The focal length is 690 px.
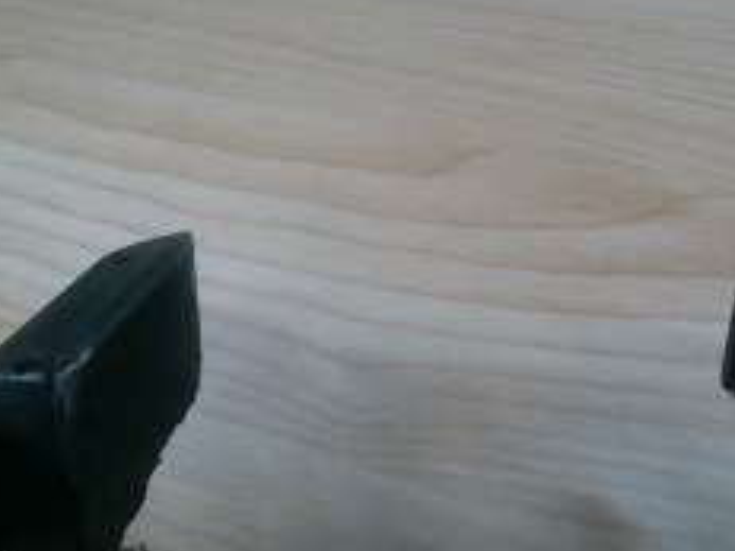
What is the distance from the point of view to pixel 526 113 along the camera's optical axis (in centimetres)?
18.1

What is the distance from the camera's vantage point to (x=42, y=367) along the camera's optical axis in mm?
64

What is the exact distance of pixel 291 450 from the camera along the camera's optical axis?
12.5 centimetres

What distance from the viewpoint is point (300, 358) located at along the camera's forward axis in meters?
0.137

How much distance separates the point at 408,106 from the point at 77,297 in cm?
12.3

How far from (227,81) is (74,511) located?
0.145 metres

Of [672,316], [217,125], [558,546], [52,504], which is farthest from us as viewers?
[217,125]

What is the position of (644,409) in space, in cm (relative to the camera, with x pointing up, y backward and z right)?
(-2.5, -12.9, 5.2)

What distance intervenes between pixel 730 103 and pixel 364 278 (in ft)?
0.378

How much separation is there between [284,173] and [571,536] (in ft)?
0.334

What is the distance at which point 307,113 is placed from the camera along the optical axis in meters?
0.182

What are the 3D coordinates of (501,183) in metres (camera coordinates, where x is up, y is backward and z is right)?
(0.022, -0.165, 0.032)

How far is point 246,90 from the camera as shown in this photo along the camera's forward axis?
0.188 m

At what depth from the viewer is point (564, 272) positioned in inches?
5.86

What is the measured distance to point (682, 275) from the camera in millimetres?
148

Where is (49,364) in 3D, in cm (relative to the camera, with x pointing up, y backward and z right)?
(-0.8, -6.5, -2.9)

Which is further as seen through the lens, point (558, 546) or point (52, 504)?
point (558, 546)

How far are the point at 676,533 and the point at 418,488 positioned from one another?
0.143 feet

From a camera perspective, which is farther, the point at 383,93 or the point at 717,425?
the point at 383,93

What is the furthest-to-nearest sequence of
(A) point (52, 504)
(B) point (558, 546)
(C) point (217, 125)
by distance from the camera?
(C) point (217, 125)
(B) point (558, 546)
(A) point (52, 504)

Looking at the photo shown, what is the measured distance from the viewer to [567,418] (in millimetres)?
128

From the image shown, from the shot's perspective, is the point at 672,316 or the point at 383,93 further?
the point at 383,93

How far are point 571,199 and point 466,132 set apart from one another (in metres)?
0.033
